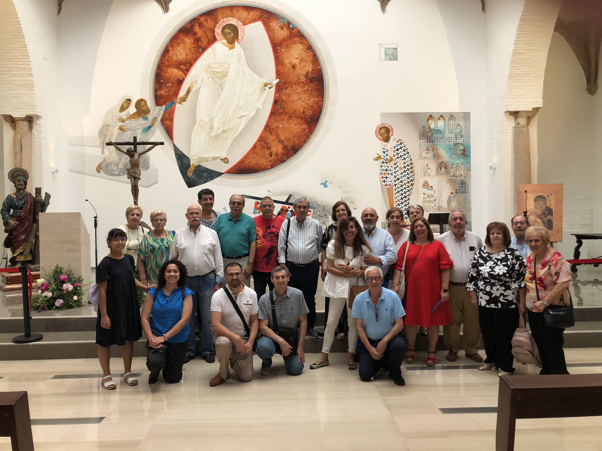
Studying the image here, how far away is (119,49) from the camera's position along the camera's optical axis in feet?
33.0

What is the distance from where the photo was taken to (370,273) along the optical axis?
14.4ft

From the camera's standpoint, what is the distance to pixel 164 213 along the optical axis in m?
4.92

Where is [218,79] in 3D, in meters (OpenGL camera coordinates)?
(-1.81, 3.20, -10.16)

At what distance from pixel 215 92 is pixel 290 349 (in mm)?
7207

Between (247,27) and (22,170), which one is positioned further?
(247,27)

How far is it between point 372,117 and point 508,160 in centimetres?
299

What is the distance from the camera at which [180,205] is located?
33.0 feet

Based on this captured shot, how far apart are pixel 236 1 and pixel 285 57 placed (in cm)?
161

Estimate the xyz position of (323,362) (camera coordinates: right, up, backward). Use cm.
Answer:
(24, -145, -489)

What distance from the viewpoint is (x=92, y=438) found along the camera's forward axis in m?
3.38

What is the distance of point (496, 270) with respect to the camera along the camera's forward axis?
4.37 meters

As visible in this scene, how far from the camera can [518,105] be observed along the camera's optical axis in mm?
9586

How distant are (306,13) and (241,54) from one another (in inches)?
65.6

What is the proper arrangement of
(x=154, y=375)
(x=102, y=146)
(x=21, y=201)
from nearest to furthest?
(x=154, y=375), (x=21, y=201), (x=102, y=146)

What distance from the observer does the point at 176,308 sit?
176 inches

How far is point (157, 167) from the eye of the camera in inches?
396

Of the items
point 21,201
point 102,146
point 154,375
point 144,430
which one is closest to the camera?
point 144,430

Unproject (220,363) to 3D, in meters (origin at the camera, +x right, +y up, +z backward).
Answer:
(-0.81, -1.38, -4.64)

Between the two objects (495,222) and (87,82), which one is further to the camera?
(87,82)

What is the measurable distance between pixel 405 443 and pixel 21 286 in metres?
7.84

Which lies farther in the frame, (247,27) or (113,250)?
(247,27)

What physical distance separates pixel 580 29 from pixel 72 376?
13333 millimetres
